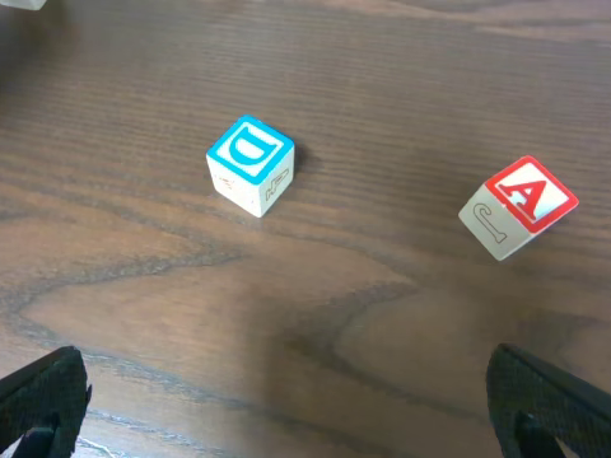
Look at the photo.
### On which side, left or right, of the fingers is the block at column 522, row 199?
It's right for the block at column 522, row 199.

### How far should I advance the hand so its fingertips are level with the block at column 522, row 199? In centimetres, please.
Looks like 9.1 centimetres.

